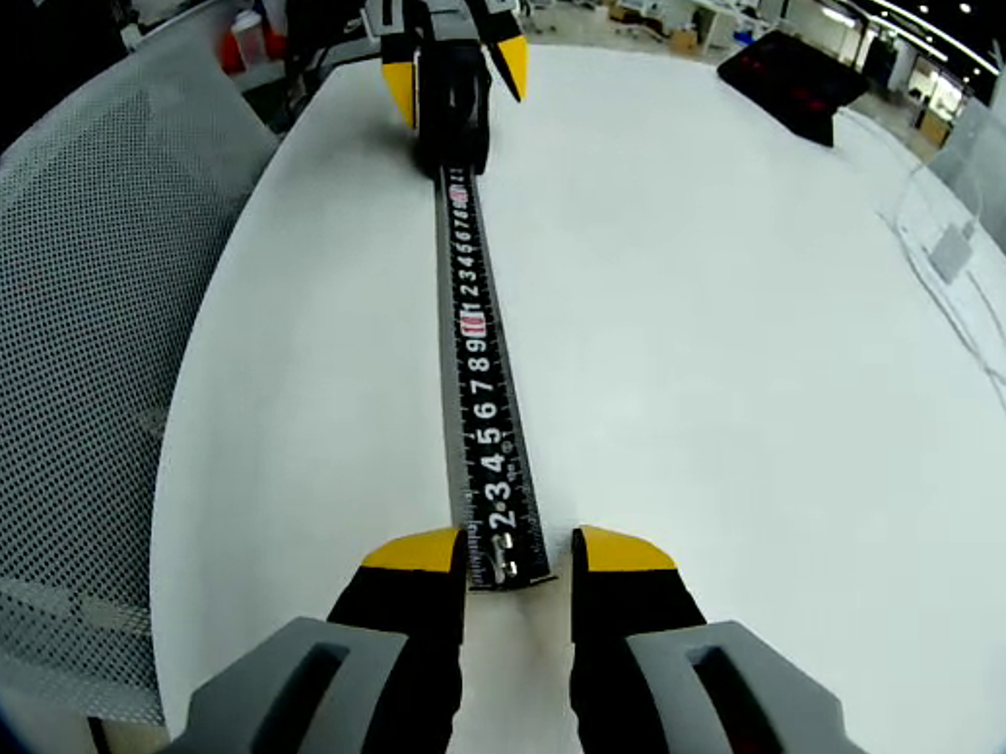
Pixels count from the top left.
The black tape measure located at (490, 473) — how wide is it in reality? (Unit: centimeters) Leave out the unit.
2.7
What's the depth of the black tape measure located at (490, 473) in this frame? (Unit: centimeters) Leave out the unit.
13.4
